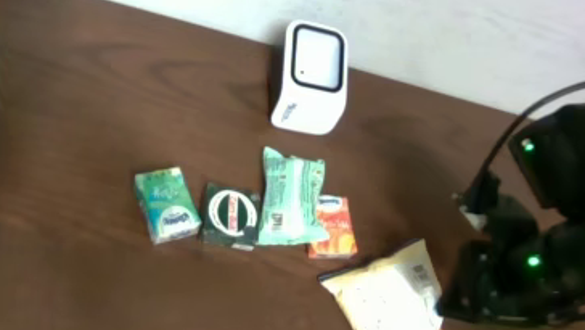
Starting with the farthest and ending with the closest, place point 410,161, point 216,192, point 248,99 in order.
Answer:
1. point 410,161
2. point 248,99
3. point 216,192

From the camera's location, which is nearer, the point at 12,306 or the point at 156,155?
the point at 12,306

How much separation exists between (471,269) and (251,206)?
234 mm

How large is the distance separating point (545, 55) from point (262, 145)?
446mm

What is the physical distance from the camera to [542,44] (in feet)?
2.62

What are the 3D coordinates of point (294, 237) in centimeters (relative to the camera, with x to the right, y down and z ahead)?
(0.1, 8.0, 58.1)

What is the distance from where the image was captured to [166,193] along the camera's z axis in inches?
21.35

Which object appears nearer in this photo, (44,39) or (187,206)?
(187,206)

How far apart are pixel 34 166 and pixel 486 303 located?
0.45 m

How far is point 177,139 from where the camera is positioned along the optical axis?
2.029 feet

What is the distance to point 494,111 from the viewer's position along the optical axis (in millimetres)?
904

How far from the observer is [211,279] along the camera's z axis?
1.790 feet

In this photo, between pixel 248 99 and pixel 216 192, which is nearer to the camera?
pixel 216 192

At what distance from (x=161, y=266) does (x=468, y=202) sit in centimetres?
30.8

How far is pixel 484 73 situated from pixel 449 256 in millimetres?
305

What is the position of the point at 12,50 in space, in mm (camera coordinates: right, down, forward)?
(-332, -137, 586)

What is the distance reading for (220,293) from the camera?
0.54m

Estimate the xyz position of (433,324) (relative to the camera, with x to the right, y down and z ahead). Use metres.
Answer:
(0.160, 0.185, 0.623)

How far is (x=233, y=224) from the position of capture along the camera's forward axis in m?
0.56

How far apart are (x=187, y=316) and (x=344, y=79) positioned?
35.7 cm

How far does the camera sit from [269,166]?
62.0 cm

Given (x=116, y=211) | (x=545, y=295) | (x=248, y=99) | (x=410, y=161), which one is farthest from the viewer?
(x=410, y=161)

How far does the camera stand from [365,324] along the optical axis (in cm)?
58.6
